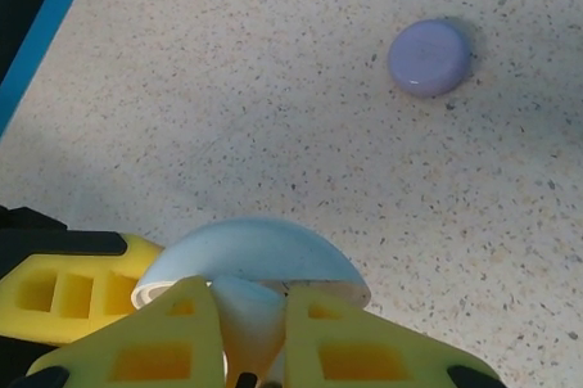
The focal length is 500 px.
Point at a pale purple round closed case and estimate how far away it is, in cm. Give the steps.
Location: (429, 58)
Opposite edges: (387, 58), (471, 58)
Size in pixels = 471 − 387 = 84 px
Actual size ≈ 5.0 cm
Distance = focal length × actual size / size in pixels = 500 × 5.0 / 84 = 29.8 cm
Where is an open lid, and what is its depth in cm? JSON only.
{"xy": [253, 257], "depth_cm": 9.5}
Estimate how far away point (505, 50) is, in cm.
30.1
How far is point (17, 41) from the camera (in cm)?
64.4
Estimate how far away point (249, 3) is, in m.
0.431
